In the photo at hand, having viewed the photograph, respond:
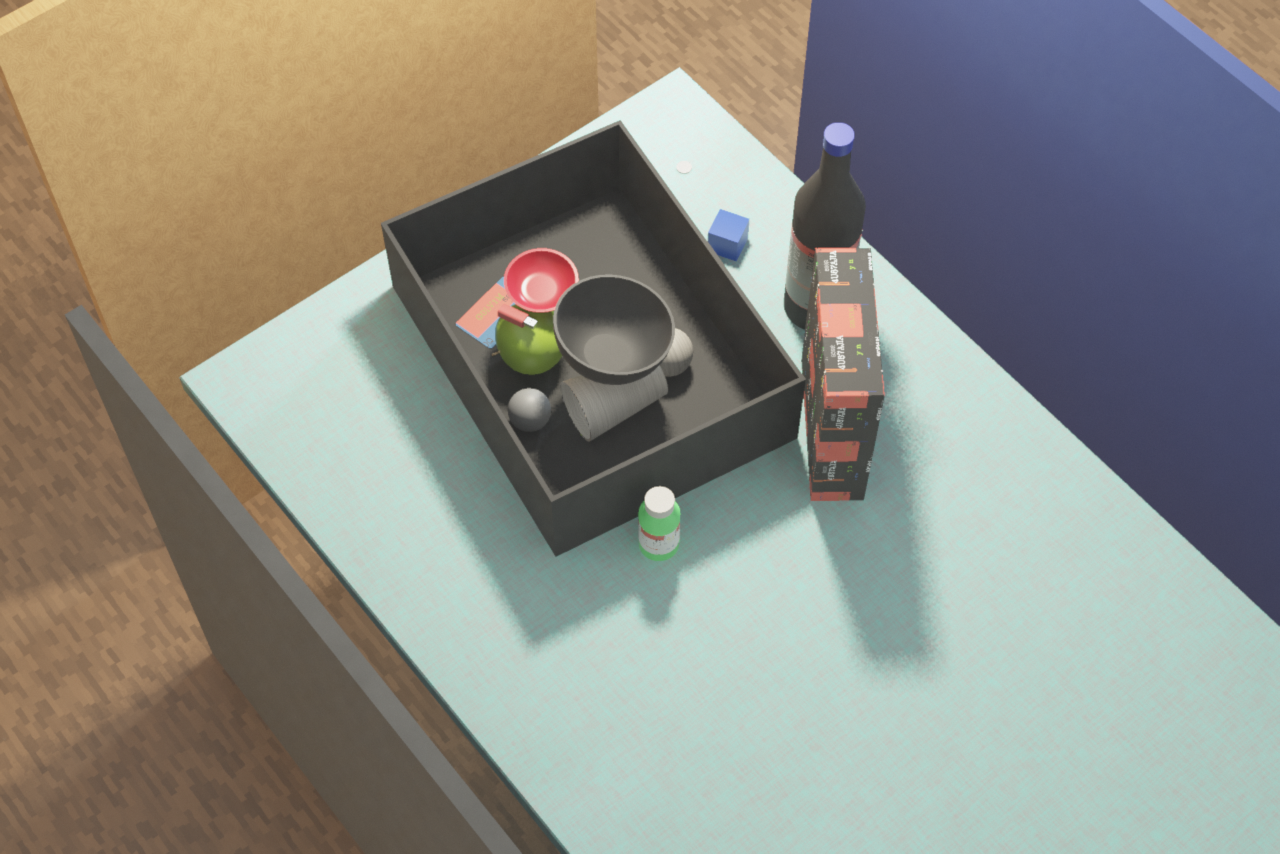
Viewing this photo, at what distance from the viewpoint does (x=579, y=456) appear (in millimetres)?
2156

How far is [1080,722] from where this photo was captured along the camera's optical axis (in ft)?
6.558

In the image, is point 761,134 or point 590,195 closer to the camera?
point 590,195

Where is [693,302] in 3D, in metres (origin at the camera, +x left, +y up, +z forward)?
(-0.061, 0.142, 2.262)

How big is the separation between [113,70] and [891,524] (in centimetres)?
94.9

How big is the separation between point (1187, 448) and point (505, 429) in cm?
90.3

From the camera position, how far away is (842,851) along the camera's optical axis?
1.929 m

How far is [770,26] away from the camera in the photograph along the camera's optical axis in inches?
130.91

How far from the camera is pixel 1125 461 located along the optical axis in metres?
2.574

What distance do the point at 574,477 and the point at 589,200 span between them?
374mm

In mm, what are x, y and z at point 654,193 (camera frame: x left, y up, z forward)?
(-16, 263, 2238)

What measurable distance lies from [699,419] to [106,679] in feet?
3.335

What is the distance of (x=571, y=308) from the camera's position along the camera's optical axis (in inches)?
83.96

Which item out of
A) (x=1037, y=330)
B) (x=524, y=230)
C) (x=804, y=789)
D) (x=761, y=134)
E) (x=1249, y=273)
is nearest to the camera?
(x=804, y=789)

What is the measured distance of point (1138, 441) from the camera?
8.275ft

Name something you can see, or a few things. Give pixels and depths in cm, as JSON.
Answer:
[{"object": "block", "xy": [728, 234], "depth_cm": 226.9}, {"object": "bottle", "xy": [822, 218], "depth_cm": 207.7}]

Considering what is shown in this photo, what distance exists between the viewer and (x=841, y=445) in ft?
6.663

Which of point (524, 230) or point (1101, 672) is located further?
point (524, 230)
